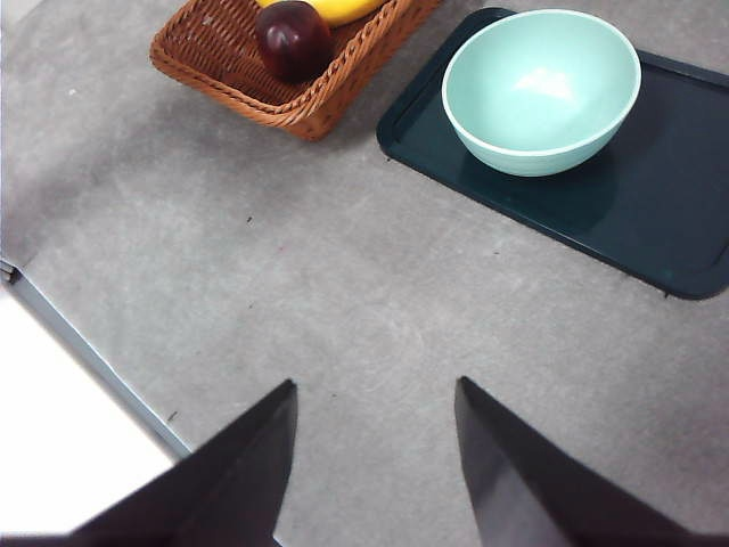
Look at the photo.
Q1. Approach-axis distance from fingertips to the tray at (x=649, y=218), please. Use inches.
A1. 8.4

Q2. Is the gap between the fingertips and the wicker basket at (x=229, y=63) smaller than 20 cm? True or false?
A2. false

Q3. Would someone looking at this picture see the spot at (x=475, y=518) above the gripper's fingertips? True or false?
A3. false

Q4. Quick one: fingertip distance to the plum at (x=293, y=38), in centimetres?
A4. 36.3

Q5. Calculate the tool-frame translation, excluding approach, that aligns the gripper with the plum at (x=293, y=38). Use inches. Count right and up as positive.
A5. -2.5, 3.8

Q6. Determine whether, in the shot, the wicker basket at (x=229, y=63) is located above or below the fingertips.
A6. above

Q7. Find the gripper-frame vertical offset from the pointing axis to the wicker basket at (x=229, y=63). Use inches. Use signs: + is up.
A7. 3.1

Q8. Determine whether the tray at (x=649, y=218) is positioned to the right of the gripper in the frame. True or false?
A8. true

